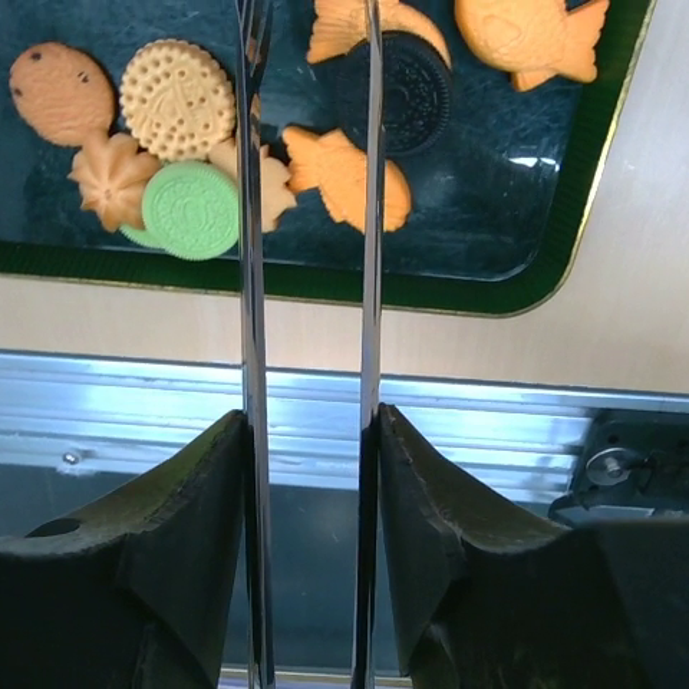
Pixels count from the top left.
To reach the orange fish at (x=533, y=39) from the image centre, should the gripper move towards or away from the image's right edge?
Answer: towards
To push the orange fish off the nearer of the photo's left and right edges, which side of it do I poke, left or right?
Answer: left
